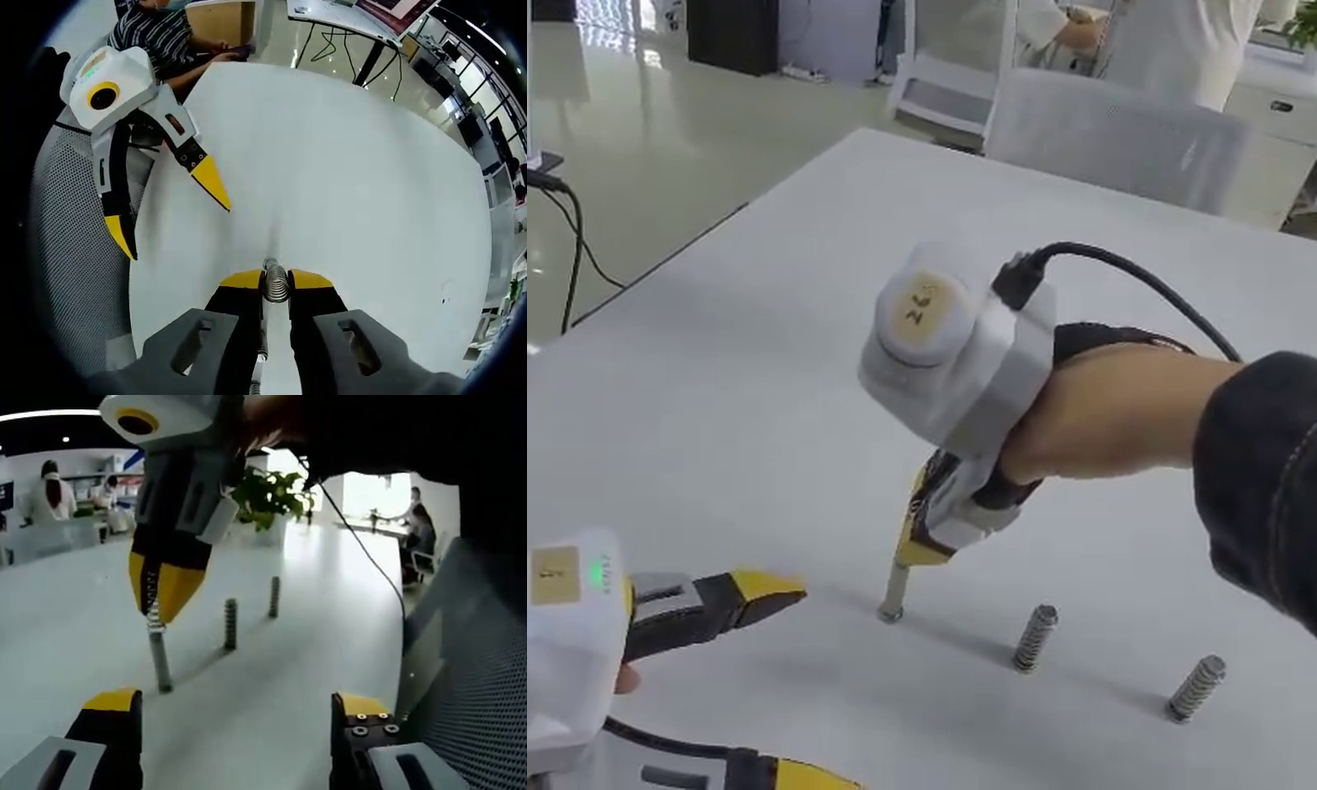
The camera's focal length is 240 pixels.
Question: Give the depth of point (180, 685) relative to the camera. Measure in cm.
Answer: about 19.8 cm

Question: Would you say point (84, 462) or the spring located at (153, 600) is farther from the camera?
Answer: point (84, 462)

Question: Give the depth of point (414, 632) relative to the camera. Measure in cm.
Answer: about 30.1 cm

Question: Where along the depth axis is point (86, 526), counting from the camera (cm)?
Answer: about 90.4 cm

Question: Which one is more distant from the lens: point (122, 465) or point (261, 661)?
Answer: point (122, 465)

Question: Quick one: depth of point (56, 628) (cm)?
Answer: about 24.6 cm

